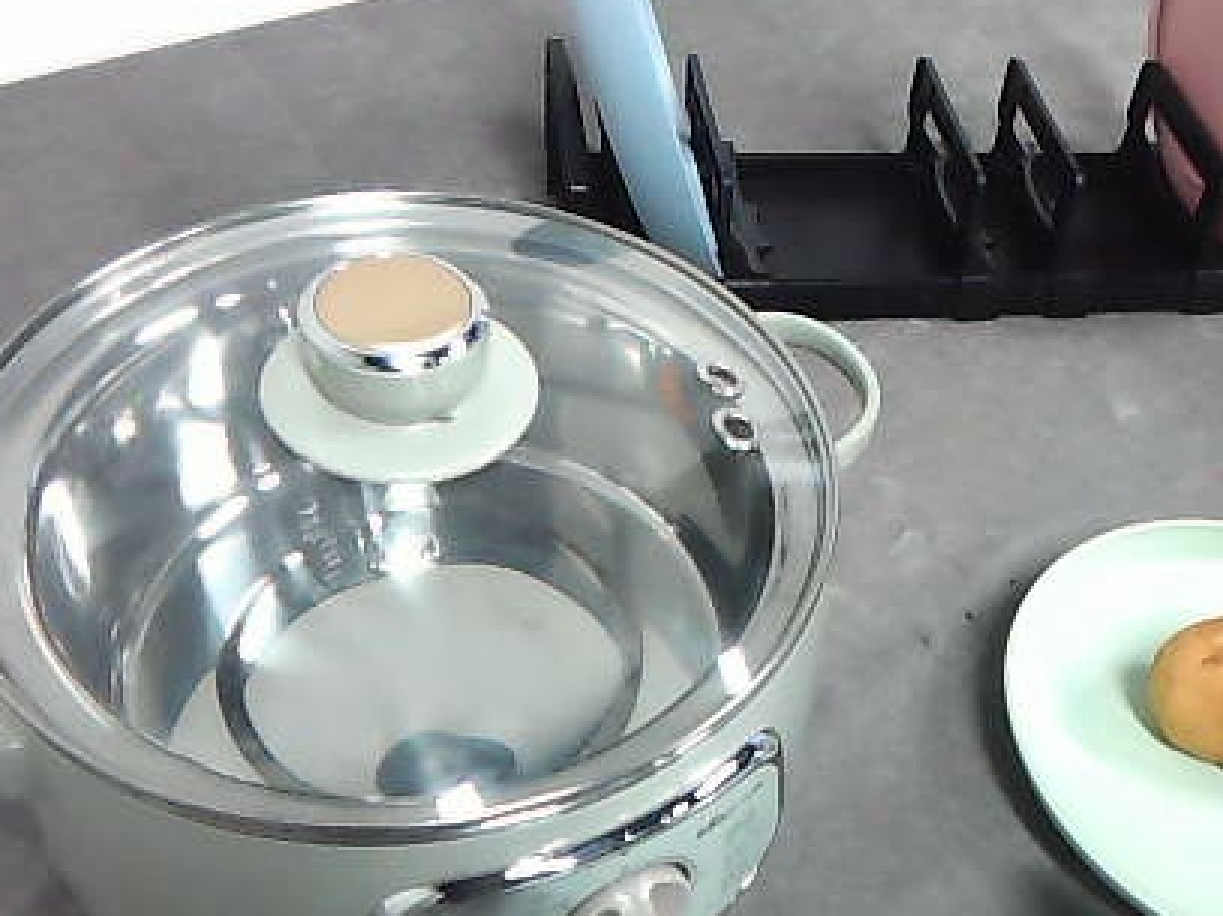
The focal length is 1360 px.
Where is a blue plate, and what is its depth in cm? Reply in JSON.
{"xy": [614, 25], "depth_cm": 51.4}
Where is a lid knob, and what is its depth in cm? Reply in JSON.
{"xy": [395, 325], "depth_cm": 34.3}
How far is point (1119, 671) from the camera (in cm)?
54.7
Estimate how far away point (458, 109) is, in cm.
74.2
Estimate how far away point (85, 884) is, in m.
0.377
